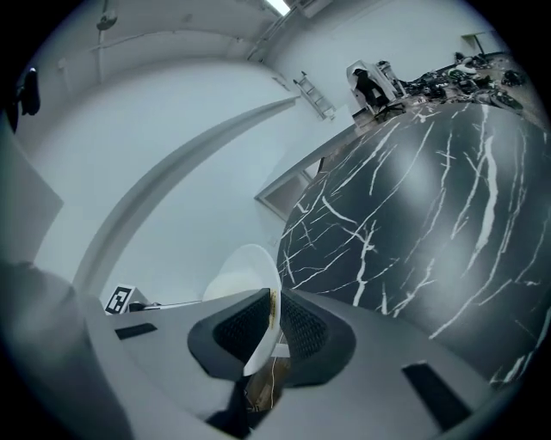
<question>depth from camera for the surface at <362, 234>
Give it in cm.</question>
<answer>The depth is 21.8 cm.</answer>
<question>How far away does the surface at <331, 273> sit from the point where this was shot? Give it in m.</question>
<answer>Close to 0.221 m.</answer>
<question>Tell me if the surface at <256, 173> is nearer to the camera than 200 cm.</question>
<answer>yep</answer>
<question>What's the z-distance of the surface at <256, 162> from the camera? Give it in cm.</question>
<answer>Maybe 138.2 cm.</answer>
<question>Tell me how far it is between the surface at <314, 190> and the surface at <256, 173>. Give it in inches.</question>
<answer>The distance is about 40.7 in.</answer>
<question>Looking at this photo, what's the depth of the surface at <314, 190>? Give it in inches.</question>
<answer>Close to 18.3 in.</answer>
